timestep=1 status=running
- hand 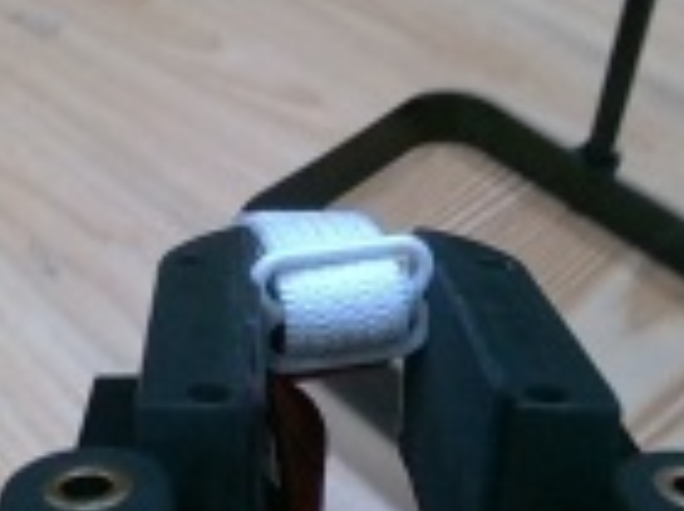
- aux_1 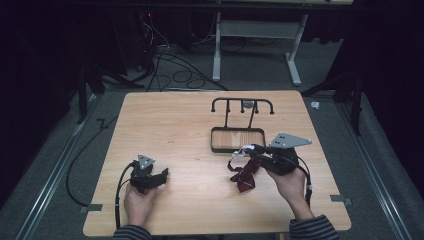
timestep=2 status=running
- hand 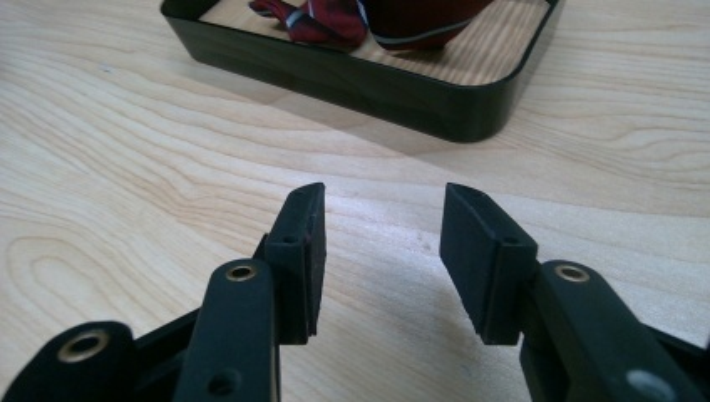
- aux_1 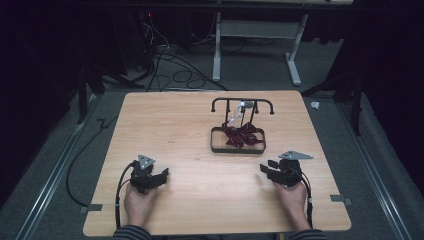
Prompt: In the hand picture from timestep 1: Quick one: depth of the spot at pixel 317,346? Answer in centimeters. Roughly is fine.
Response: 10 cm

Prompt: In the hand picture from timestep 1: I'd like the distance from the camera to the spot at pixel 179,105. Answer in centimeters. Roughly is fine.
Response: 37 cm

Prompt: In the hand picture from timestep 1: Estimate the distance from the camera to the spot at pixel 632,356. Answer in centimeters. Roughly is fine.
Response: 29 cm

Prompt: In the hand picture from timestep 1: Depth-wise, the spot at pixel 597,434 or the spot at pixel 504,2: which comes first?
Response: the spot at pixel 597,434

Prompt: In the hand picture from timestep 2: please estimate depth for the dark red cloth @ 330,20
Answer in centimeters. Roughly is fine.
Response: 18 cm

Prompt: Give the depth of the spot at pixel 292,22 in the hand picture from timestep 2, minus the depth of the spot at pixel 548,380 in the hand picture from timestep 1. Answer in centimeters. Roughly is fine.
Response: 8 cm

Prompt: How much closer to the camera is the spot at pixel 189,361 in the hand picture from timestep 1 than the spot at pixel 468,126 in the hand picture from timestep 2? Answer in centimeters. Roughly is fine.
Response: 6 cm

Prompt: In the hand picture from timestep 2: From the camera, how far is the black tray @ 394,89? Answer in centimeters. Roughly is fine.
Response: 14 cm

